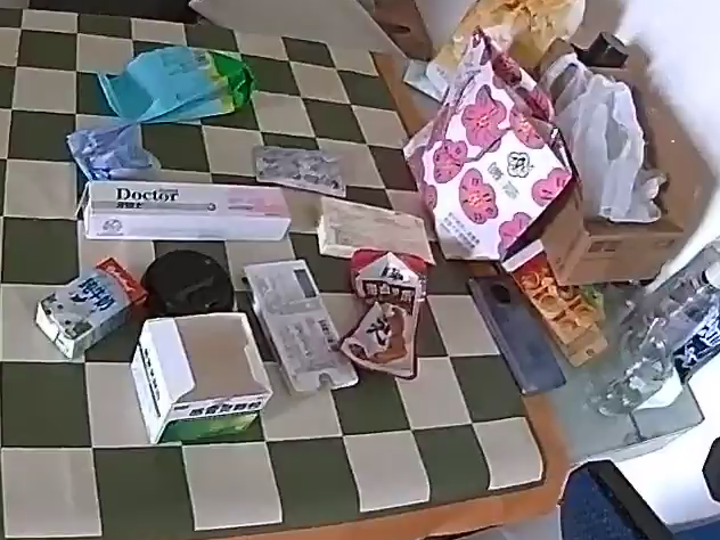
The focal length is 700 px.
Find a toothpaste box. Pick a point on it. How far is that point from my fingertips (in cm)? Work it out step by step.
Where the fingertips would meet: at (268, 445), depth ≈ 13.1 cm
Toothpaste box: at (115, 210), depth ≈ 64.5 cm
Forward = object depth - fingertip depth = 64.5 - 13.1 = 51.4 cm
Right of the fingertips ≈ -14.4 cm
Down from the fingertips ≈ -8.5 cm
Distance = √(forward² + right² + down²) = √(51.4² + (-14.4)² + (-8.5)²) = 54.1 cm
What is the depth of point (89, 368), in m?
0.572
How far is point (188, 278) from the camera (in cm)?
64.7
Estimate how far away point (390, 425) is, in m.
0.640
